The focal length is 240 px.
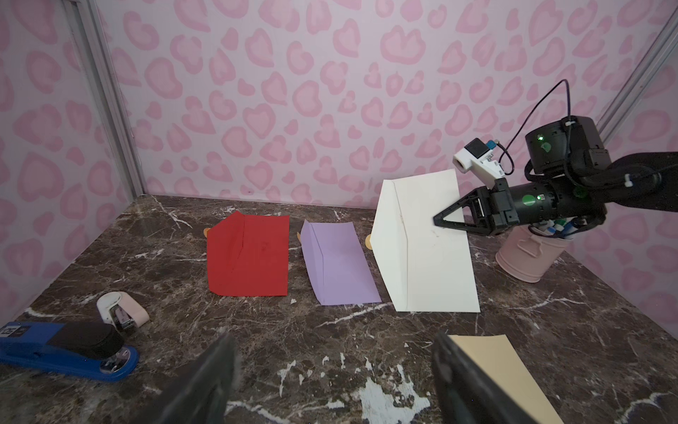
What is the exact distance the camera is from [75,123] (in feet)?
1.422

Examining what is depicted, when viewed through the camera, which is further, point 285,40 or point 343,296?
point 285,40

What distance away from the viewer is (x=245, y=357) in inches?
12.58

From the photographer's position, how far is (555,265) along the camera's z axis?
578 millimetres

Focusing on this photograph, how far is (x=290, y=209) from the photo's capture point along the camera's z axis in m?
0.603

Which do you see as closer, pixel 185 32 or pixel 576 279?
pixel 185 32

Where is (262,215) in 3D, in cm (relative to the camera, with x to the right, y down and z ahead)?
(-16.1, 1.0, 55.6)

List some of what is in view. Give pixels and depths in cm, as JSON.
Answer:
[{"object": "pink pen cup", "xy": [528, 257], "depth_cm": 49.2}]

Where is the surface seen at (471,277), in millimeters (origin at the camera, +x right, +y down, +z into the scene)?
(217, 96, 366)

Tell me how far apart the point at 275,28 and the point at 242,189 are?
346 millimetres

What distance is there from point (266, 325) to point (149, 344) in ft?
0.493

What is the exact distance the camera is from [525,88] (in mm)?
576

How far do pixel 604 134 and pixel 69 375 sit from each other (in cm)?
115.3

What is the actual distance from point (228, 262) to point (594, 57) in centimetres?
91.7

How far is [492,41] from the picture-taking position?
519mm

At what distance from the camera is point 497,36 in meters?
0.514

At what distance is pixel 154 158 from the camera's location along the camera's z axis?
0.559 metres
